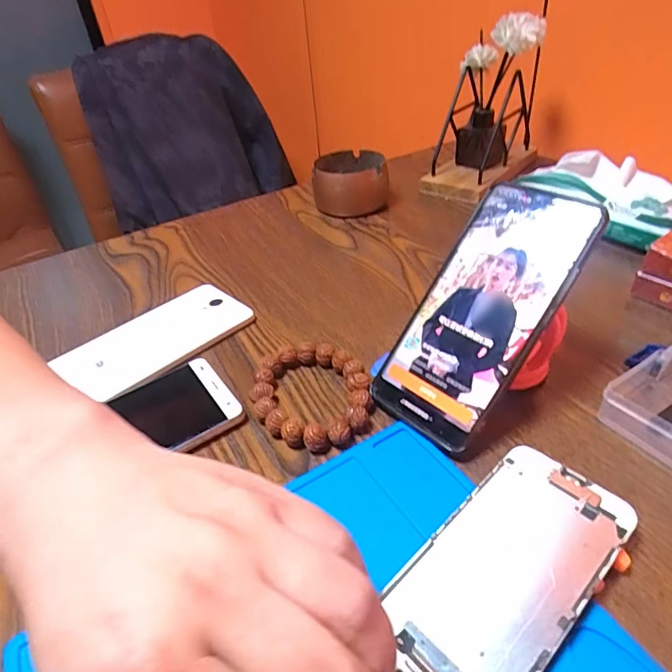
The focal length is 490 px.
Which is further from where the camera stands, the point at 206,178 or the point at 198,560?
the point at 206,178

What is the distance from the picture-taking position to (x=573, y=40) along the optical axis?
58.0 cm

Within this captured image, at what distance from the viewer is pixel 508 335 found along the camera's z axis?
278mm

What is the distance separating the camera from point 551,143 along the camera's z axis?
0.65m

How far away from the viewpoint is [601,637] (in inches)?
8.01

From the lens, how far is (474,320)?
0.29 meters

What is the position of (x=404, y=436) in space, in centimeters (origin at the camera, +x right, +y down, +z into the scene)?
(4.1, 6.1, 29.6)

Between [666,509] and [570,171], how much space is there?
14.97 inches

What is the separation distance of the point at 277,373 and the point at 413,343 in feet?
0.32

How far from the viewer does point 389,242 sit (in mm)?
499

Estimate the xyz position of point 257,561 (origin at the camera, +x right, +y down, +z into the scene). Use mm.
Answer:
(-24, 71, 152)

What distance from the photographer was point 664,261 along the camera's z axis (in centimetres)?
36.1

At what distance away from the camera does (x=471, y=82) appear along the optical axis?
583 mm

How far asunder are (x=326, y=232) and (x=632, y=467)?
0.37m

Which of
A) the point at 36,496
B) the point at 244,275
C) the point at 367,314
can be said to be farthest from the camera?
the point at 244,275

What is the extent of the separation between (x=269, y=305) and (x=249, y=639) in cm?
31.4

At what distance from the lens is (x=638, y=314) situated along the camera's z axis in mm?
383

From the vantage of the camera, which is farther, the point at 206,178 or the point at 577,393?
the point at 206,178

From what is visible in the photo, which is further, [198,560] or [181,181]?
[181,181]

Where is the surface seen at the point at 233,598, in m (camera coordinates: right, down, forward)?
(-0.030, 0.077, 0.142)

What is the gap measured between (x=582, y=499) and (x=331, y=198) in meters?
0.42

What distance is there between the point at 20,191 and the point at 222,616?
1445 mm

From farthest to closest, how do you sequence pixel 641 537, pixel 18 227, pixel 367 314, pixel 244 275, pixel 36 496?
pixel 18 227 → pixel 244 275 → pixel 367 314 → pixel 641 537 → pixel 36 496
